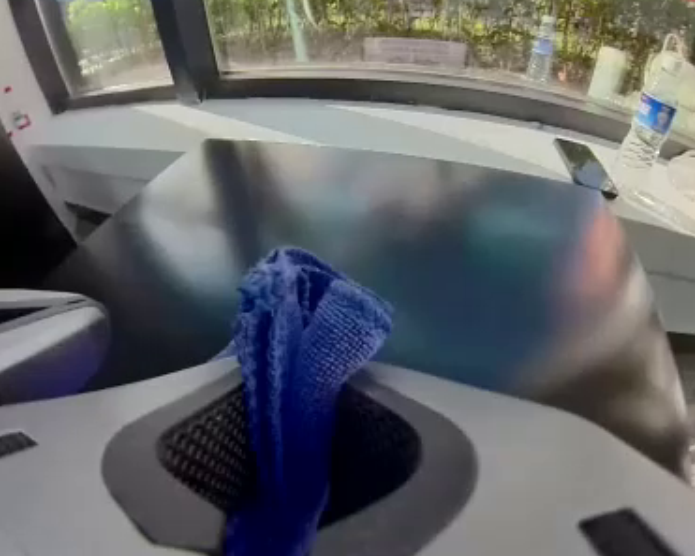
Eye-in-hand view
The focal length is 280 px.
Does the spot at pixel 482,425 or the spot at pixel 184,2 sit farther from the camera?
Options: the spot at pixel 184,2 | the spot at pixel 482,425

the spot at pixel 184,2

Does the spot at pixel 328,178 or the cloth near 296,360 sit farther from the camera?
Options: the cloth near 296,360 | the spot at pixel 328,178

the spot at pixel 328,178

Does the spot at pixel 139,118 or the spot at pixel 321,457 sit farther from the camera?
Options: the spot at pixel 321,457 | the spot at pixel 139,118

the spot at pixel 139,118

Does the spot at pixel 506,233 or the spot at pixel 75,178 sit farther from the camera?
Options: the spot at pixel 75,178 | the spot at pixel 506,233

the spot at pixel 75,178

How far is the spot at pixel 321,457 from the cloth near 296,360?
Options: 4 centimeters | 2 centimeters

4 centimeters

